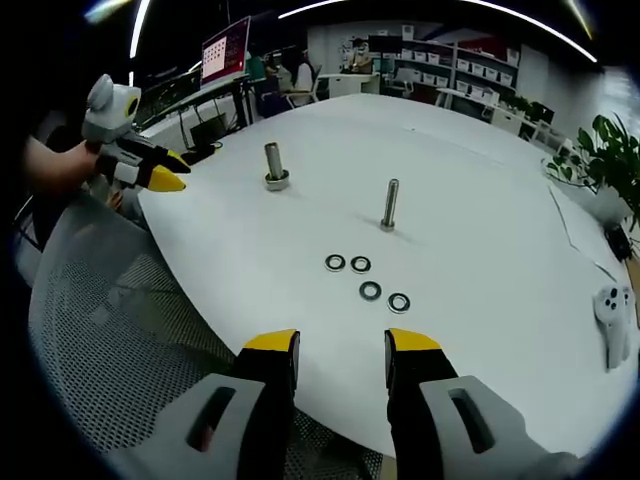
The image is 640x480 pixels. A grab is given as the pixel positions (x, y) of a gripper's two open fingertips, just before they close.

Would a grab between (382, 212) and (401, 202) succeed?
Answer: Yes

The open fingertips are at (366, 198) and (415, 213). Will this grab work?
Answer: Yes

